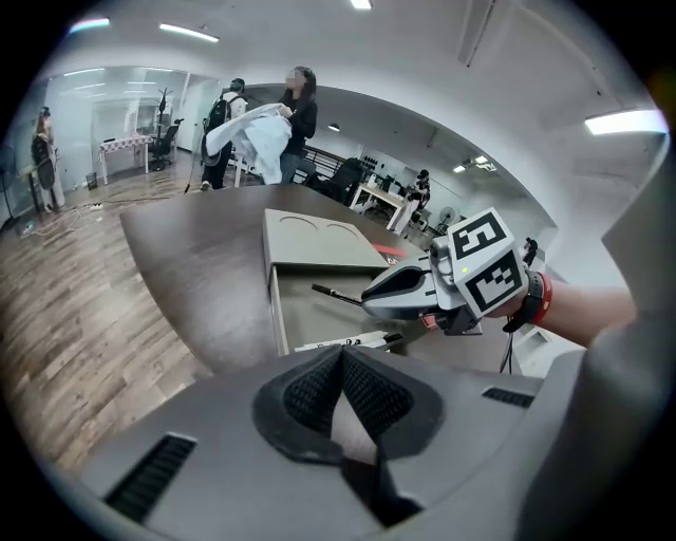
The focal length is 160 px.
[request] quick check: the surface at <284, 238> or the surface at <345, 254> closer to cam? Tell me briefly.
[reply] Pretty sure it's the surface at <284, 238>.
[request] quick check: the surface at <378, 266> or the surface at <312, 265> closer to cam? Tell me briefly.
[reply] Pretty sure it's the surface at <312, 265>.
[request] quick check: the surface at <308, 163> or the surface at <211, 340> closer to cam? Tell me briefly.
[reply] Pretty sure it's the surface at <211, 340>.
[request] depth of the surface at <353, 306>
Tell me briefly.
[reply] Looks like 0.261 m.
